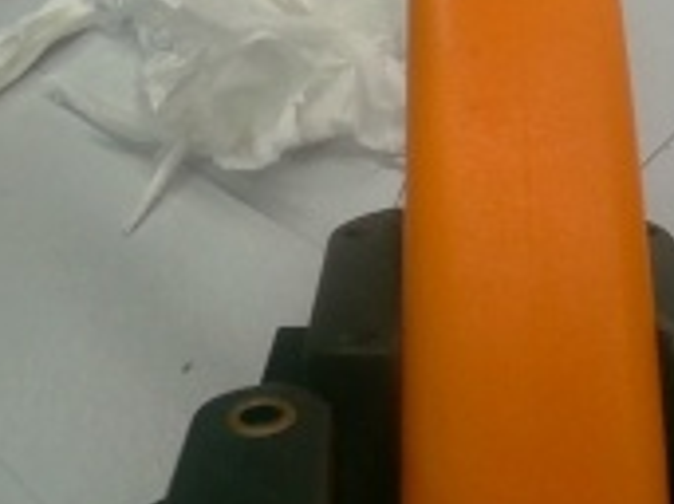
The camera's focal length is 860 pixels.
> Which is nearer to us in this shot, pixel x=65, y=316 or the handle at x=530, y=155?
handle at x=530, y=155
> What is the direct line distance between the handle at x=530, y=155 and pixel x=65, y=316 in m? Round it.
0.18
> Depth check: is pixel x=84, y=360 in front of pixel x=530, y=470 from the camera's point of view? Reply YES or NO.
NO
> Depth reading at pixel x=226, y=49 in m? Round it.
0.24
> Camera distance of pixel x=45, y=17 in m? Round it.
0.31
